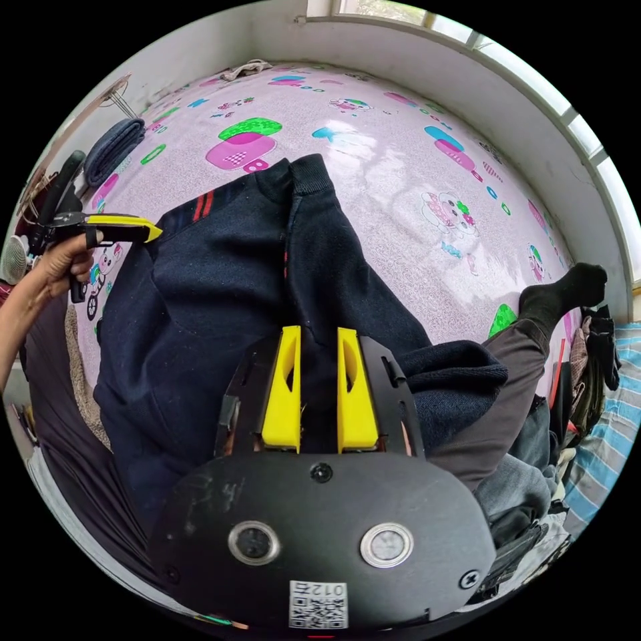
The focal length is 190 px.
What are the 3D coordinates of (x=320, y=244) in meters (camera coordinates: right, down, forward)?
(0.003, -0.149, 0.323)

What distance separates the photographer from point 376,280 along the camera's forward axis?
323mm

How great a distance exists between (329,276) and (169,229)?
374 mm

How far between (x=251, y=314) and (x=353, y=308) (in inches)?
6.77

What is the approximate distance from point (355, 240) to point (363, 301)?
112 mm

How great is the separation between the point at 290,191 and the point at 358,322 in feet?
0.998

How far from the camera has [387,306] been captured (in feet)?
1.044

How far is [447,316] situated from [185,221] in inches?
24.03

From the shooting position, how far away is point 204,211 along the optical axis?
321mm

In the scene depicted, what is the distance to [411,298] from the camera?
0.347m

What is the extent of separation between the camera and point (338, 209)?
32.8 cm

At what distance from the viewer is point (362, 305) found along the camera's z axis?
31.1 cm

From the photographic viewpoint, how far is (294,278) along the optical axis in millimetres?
312

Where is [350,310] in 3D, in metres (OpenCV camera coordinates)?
(0.053, -0.026, 0.304)

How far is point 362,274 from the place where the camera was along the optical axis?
0.316 meters

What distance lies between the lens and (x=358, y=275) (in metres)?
0.316

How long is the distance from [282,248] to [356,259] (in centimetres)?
13.4

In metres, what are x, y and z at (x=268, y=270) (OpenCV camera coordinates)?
(-0.089, -0.099, 0.319)
